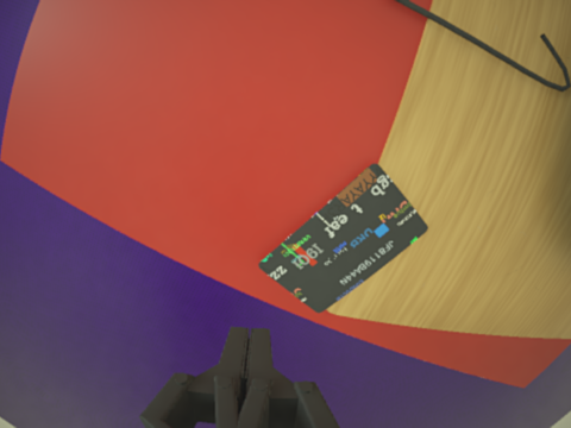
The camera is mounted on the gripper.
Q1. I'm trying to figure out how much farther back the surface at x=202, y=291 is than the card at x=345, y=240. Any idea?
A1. Roughly 37.9 in.

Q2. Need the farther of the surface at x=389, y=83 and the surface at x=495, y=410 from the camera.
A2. The surface at x=495, y=410.

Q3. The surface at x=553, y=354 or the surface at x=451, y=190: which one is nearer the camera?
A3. The surface at x=451, y=190.

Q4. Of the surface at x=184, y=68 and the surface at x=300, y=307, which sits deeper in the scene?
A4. The surface at x=300, y=307.

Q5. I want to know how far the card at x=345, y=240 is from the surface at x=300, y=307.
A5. Roughly 2.2 in.

